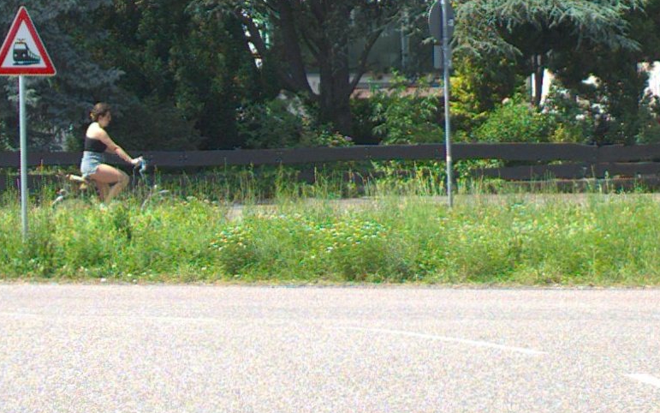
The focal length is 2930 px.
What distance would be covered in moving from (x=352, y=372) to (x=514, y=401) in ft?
5.65

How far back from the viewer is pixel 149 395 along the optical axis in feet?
46.9

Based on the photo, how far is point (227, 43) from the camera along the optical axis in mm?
55231

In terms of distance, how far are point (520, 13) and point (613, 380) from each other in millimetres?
39445

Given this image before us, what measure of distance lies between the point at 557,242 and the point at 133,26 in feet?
91.9

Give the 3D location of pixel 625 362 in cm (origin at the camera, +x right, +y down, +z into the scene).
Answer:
(162, 85, 1616)

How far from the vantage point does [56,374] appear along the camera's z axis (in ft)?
50.5

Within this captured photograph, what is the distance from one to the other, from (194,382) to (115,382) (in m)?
0.40

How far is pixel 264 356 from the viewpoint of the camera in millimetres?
16595

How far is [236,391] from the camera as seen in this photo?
47.6ft

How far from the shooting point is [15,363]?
1600 centimetres

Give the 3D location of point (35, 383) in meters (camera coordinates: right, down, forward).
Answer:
(-1.49, 0.89, 14.90)

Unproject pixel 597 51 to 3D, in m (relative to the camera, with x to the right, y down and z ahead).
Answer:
(5.45, -3.12, 59.76)

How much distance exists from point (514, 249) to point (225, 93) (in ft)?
85.9

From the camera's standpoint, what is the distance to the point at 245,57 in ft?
181

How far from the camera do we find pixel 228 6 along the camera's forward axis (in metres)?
55.8

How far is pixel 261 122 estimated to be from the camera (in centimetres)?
5600
